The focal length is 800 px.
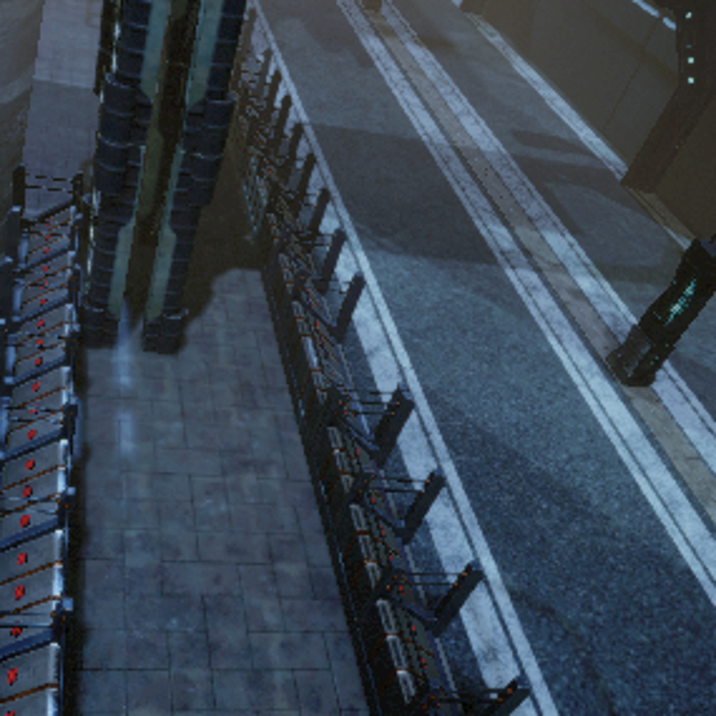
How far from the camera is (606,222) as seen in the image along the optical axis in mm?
18873

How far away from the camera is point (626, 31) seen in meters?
22.4

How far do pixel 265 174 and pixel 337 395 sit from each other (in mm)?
5709

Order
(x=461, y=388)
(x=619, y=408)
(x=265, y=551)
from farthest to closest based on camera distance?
(x=619, y=408) → (x=461, y=388) → (x=265, y=551)

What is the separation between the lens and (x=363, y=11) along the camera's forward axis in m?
26.3

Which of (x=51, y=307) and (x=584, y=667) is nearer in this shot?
(x=584, y=667)

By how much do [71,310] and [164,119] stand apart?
10.8ft

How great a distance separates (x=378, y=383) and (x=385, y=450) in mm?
1812

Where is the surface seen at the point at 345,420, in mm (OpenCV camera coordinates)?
(-203, 730, 9317)

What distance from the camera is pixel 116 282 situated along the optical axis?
992 centimetres

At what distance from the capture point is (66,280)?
1031cm

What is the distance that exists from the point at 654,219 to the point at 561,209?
2485mm

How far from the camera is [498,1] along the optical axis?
2900 centimetres

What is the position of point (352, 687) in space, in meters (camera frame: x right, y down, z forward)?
(-0.09, 3.31, 8.06)

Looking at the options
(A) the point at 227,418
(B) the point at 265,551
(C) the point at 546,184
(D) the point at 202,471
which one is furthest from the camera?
(C) the point at 546,184

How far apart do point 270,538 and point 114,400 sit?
273 centimetres

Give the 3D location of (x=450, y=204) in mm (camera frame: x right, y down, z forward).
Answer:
(1766, -3138, 17278)

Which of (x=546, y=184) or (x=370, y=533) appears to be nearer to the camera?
(x=370, y=533)

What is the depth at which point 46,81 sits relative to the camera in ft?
53.1

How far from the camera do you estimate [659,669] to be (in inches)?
379

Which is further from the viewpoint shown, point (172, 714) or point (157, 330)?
point (157, 330)

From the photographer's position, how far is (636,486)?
1204 centimetres

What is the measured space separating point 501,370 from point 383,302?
2.18 metres
